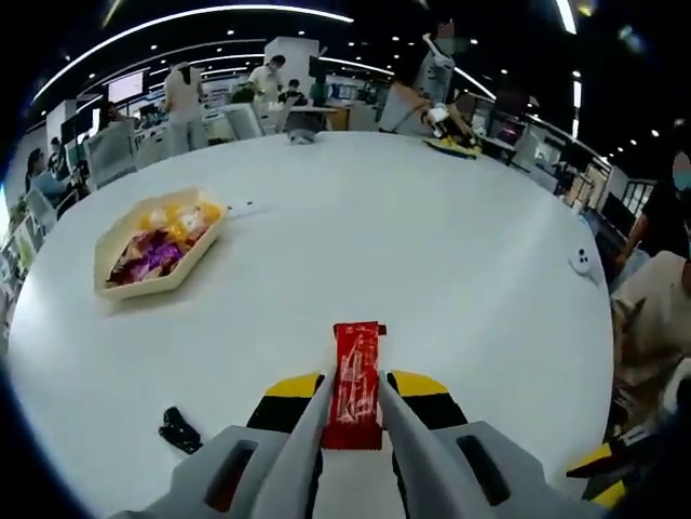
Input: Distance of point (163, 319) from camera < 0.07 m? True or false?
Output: False.
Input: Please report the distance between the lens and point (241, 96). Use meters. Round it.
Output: Estimated at 1.97 m.
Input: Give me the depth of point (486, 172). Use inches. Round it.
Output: About 31 in from the camera.
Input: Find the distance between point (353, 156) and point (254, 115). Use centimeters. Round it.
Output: Somewhere around 50 cm.
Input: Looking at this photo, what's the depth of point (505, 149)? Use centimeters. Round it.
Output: Approximately 123 cm.
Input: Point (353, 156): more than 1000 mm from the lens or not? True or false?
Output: False.
